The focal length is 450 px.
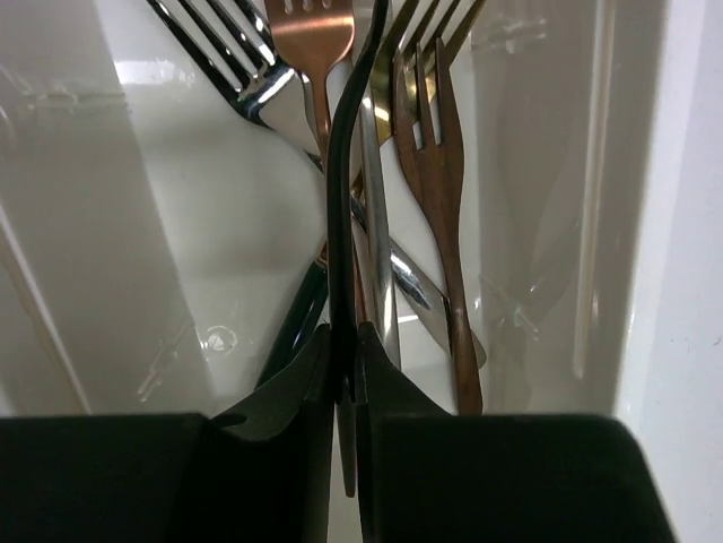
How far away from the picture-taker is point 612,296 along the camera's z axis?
0.10m

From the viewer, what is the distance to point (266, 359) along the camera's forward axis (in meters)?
0.19

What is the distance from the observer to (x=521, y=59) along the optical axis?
0.12 m

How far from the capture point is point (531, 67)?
118 millimetres

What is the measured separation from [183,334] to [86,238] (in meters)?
0.06

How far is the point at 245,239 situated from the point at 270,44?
0.07m

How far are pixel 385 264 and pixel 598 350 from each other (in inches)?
3.25

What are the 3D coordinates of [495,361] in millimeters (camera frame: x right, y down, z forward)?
(57, 37, 193)

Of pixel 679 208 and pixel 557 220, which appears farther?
pixel 679 208

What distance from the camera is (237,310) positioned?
0.18m

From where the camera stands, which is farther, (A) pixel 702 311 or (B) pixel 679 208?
(A) pixel 702 311

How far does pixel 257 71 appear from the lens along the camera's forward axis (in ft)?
0.48

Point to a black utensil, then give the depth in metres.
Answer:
(341,204), 0.135 metres

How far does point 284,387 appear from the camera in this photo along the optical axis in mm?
91

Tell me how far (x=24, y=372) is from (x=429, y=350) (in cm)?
14.5

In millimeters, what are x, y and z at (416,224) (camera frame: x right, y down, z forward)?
(20, -19, 173)

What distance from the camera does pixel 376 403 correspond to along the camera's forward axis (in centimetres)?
8.1

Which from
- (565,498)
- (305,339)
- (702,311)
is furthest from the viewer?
(702,311)
